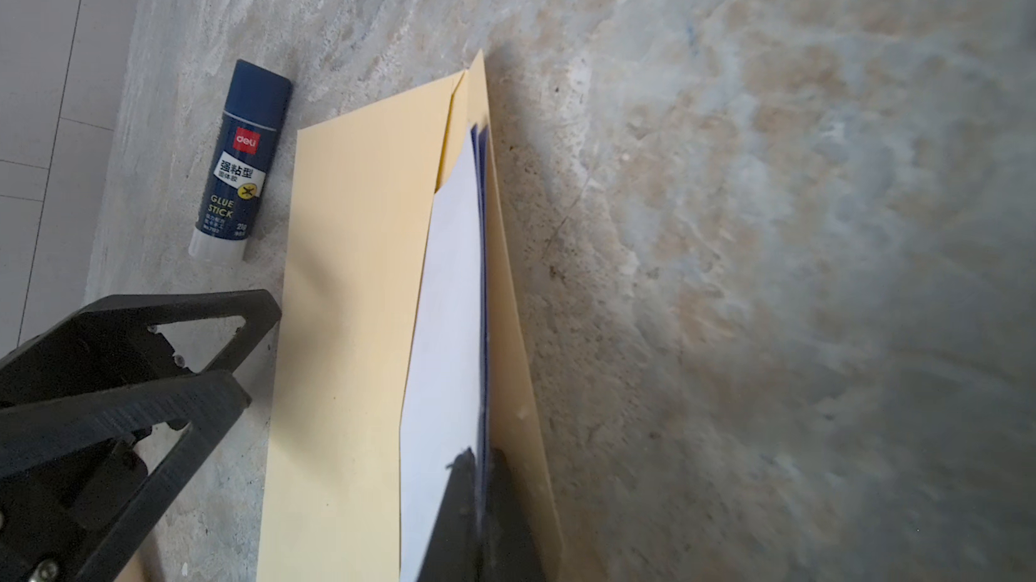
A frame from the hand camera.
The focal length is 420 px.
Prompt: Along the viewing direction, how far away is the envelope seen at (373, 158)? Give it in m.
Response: I'd estimate 0.165 meters.

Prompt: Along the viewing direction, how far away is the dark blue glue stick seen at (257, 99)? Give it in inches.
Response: Looks like 8.0 inches.

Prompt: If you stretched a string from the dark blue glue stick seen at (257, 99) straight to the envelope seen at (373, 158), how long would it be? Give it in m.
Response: Close to 0.084 meters.

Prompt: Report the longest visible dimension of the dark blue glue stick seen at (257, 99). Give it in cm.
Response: 9.4 centimeters or so.

